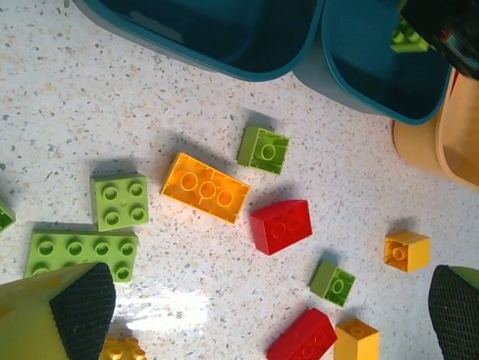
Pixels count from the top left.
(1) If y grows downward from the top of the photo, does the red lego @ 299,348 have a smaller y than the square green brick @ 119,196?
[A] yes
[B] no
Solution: B
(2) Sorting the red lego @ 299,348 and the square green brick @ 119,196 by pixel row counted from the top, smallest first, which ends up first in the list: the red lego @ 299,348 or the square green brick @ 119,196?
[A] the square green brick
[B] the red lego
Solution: A
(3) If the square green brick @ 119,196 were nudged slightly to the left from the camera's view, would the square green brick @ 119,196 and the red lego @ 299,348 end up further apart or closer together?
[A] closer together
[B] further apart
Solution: B
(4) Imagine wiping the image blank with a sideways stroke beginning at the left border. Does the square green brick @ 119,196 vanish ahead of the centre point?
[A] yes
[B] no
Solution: A
